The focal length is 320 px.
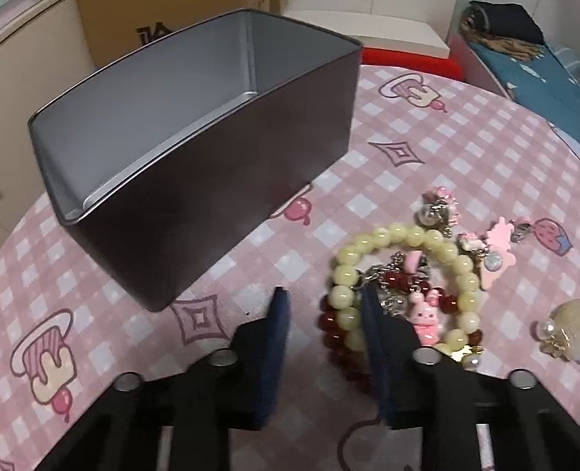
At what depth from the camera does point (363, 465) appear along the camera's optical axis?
9.6cm

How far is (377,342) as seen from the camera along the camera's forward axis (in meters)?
0.09

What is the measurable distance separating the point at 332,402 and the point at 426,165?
0.463 feet

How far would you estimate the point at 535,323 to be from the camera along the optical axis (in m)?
0.12

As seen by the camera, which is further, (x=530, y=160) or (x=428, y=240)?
(x=530, y=160)

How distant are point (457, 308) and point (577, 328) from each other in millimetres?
75

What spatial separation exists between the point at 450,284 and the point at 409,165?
77 millimetres

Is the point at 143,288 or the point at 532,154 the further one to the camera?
the point at 532,154

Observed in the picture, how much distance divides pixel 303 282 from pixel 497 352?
9.6cm

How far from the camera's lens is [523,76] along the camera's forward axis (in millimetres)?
813

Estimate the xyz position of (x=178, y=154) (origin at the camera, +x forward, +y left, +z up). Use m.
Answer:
(0.092, 0.035, 0.024)

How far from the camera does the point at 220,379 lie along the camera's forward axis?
0.07 meters

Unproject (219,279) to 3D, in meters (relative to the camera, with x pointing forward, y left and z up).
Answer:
(0.141, 0.032, -0.020)

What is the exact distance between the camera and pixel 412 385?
68 mm

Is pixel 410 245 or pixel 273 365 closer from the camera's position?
pixel 273 365

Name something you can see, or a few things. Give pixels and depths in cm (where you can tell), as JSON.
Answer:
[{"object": "bead bracelets", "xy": [405, 285]}, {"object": "open tin", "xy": [204, 145], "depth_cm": 9.7}, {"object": "bench", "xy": [561, 166], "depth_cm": 17.9}, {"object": "pale pendant", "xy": [574, 329], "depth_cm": 10.8}]

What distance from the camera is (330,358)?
0.12m

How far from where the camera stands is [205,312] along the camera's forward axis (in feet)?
0.44
